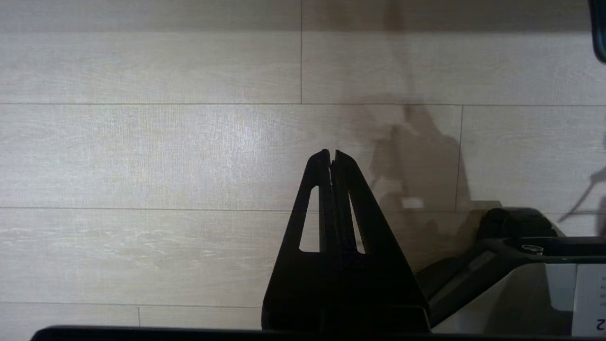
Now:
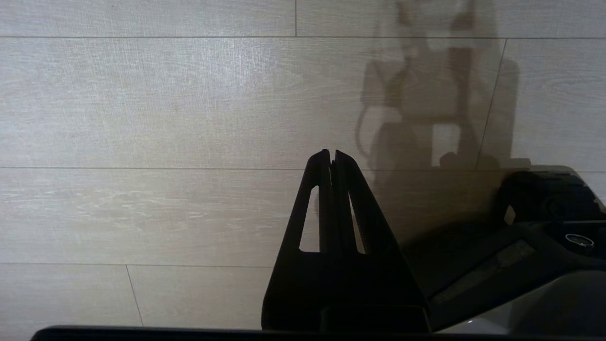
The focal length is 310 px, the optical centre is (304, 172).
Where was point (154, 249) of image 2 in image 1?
[167, 288]
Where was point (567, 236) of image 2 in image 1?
[523, 246]
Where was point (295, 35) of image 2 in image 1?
[301, 102]
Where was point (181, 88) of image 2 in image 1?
[208, 142]
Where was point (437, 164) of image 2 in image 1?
[422, 205]
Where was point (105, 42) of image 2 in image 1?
[154, 107]
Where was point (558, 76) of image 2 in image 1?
[508, 132]
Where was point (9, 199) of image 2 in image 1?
[46, 237]
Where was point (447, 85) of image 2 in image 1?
[422, 140]
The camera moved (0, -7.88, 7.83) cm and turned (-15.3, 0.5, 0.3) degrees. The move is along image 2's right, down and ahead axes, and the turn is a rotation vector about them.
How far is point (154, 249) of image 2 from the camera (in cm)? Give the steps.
Same point in image 1: (167, 288)
Lens distortion: small
Corrected for the turn = (167, 288) rotated by (15.3, -0.5, -0.3) degrees = (172, 201)
Parallax in y = 201 − 249 = -48 px
Pixels from centre = 201 − 172 = 29 px
Depth = (focal length × move down − pixels from centre × move ahead) ÷ parallax = (310 × (-7.88) − 29 × 7.83) ÷ (-48) = (-2442.8 − 227.07) ÷ (-48) = -2669.87 ÷ (-48) = 55.6 cm
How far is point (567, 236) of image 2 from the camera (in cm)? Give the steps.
Same point in image 1: (523, 246)
Lens distortion: small
Corrected for the turn = (523, 246) rotated by (15.3, -0.5, -0.3) degrees = (513, 161)
Parallax in y = 161 − 236 = -75 px
Pixels from centre = 161 − 172 = -11 px
Depth = (focal length × move down − pixels from centre × move ahead) ÷ parallax = (310 × (-7.88) − (-11) × 7.83) ÷ (-75) = (-2442.8 − (-86.13)) ÷ (-75) = -2356.67 ÷ (-75) = 31.4 cm
